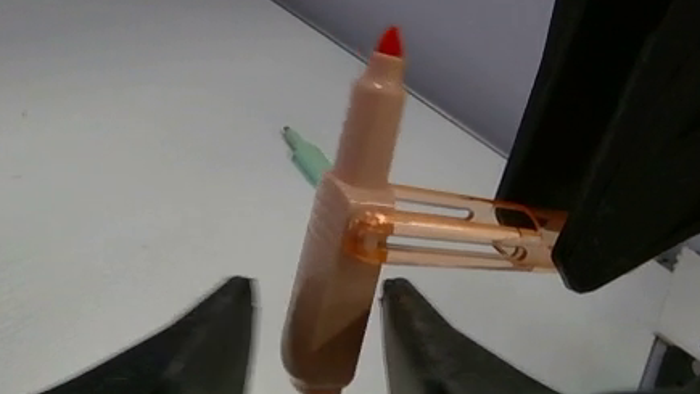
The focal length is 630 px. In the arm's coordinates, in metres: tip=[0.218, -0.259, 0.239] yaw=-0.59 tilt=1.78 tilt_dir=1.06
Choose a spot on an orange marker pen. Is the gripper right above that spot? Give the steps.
Orange marker pen: pixel (335, 243)
Where the gripper would land: (314, 288)
Gap right in the picture ≈ -0.003 m
Gap up in the picture ≈ -0.013 m (as if seen from straight overhead; perspective puts the point's pixel above the landing spot)
Picture right, in the arm's axes = (cos(yaw), sin(yaw)) = (cos(-0.59), sin(-0.59)) = (0.831, -0.556)
Picture up, in the arm's axes = (-sin(yaw), cos(yaw)) = (0.556, 0.831)
Move = gap right × picture right + gap up × picture up = -0.003 × (0.831, -0.556) + (-0.013) × (0.556, 0.831) = (-0.010, -0.009) m
Goal = tip + move = (0.218, -0.259) + (-0.010, -0.009) = (0.208, -0.268) m
Length of the move = √((-0.010)² + (-0.009)²) = 0.013 m
Lined up (within 0.02 m)? 0.013 < 0.02, so yes
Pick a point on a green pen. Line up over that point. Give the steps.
Green pen: pixel (301, 155)
Where the gripper would land: (314, 288)
Gap right in the picture ≈ 0.038 m (as if seen from straight overhead; perspective puts the point's pixel left of the landing spot)
Gap up in the picture ≈ 0.384 m
Picture right, in the arm's axes = (cos(yaw), sin(yaw)) = (cos(-0.59), sin(-0.59)) = (0.831, -0.556)
Picture up, in the arm's axes = (-sin(yaw), cos(yaw)) = (0.556, 0.831)
Move = gap right × picture right + gap up × picture up = 0.038 × (0.831, -0.556) + 0.384 × (0.556, 0.831) = (0.245, 0.298) m
Goal = tip + move = (0.218, -0.259) + (0.245, 0.298) = (0.463, 0.039) m
Length of the move = √(0.245² + 0.298²) = 0.386 m
Lined up already (within 0.02 m)? 0.386 ≥ 0.02, so no
